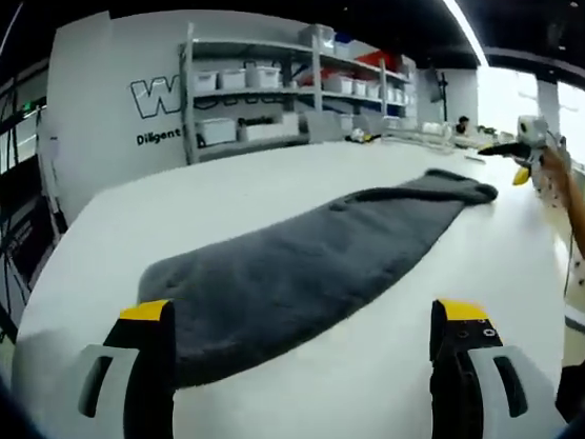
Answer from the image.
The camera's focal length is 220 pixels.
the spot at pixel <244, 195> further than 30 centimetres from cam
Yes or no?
Yes.

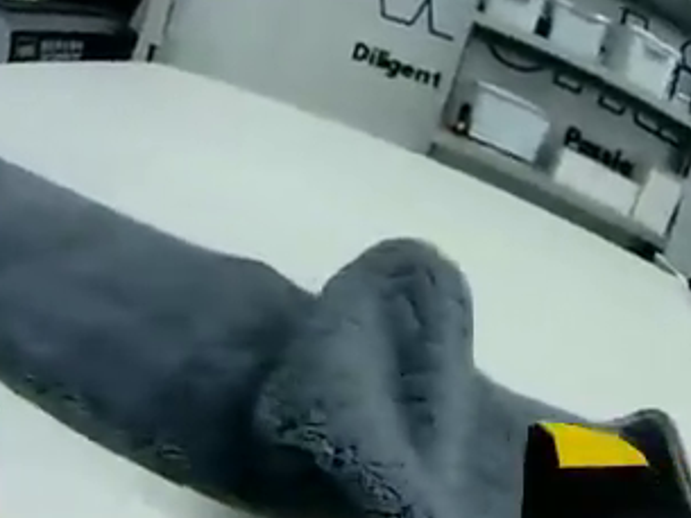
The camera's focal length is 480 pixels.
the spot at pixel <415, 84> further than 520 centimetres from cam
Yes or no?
No.

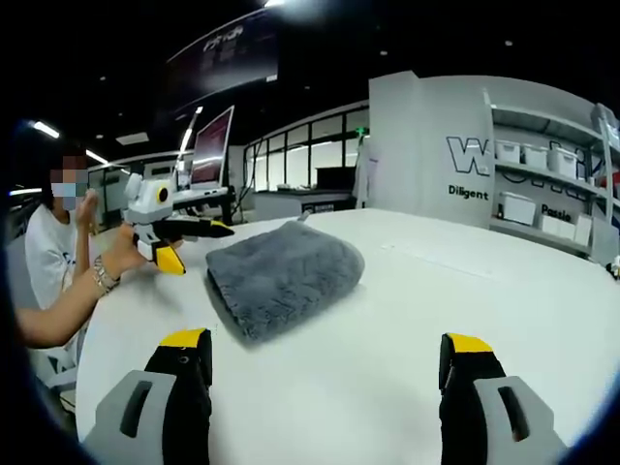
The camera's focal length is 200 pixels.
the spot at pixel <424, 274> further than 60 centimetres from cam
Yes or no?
No.

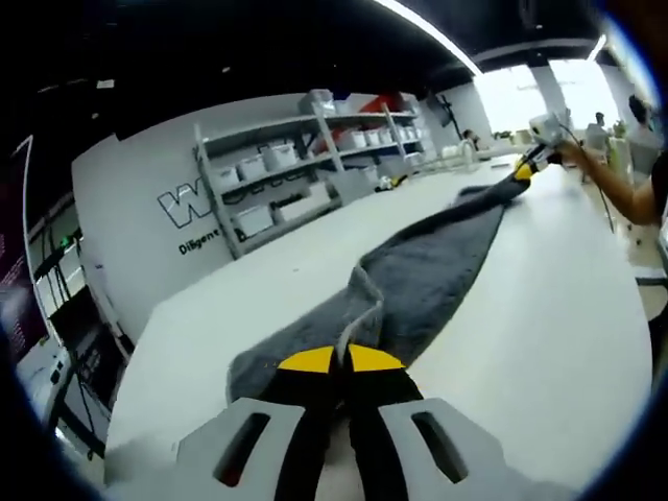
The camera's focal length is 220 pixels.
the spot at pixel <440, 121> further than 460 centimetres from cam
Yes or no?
No.

